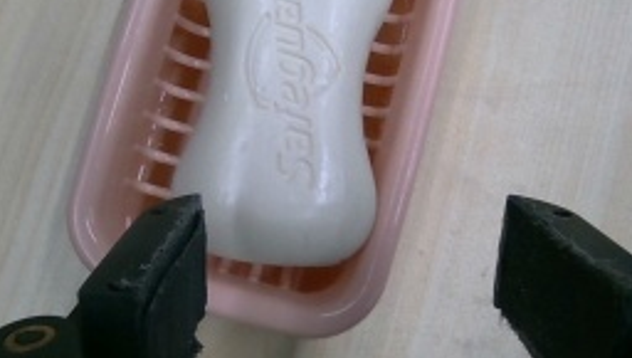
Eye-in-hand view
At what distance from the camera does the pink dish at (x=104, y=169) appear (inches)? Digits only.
5.5
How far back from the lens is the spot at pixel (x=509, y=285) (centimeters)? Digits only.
9.5
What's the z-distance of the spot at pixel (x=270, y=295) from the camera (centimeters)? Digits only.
13.7
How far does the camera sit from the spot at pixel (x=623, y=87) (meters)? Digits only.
0.182
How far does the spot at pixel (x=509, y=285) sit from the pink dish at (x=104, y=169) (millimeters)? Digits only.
103
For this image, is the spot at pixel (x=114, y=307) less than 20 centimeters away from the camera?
yes
